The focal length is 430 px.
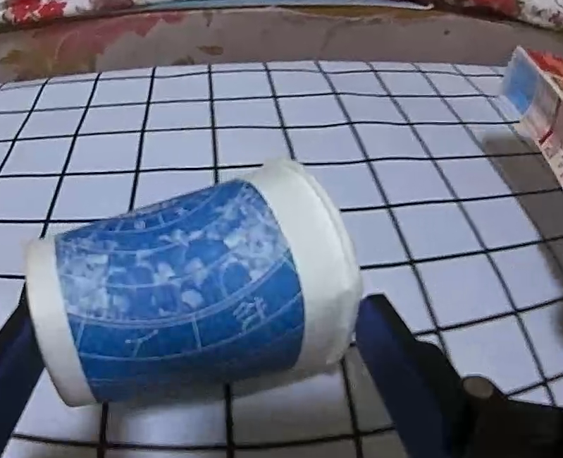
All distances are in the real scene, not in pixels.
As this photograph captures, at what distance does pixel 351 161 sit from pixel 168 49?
0.225m

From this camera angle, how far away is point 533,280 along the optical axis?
0.199m

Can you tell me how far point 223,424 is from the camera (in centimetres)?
14.5

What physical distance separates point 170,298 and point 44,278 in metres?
0.033

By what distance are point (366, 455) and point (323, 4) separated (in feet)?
1.219

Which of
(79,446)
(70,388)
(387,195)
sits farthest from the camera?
(387,195)

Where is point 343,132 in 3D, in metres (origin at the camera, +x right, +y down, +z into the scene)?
(0.042, -0.062, 0.277)

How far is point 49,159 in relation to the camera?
23.7 centimetres

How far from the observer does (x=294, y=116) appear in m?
0.287

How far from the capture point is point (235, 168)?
0.805 ft

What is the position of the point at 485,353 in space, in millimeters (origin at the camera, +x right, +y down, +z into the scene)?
(91, 56, 170)

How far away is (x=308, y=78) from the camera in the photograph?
0.324 metres

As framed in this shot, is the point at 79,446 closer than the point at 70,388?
No

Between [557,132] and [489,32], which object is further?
[489,32]

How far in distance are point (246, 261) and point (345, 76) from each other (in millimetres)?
263

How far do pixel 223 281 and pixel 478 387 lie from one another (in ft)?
0.220

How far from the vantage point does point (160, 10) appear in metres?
0.344

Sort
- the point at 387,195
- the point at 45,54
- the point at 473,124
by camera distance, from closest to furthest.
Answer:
the point at 387,195 → the point at 473,124 → the point at 45,54

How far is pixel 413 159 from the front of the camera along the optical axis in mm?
262

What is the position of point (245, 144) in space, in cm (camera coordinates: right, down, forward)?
(-2.2, -5.2, 26.1)

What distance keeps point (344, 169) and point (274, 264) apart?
0.151 meters

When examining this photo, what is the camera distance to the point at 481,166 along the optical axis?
10.28 inches

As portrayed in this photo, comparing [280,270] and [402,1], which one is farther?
[402,1]
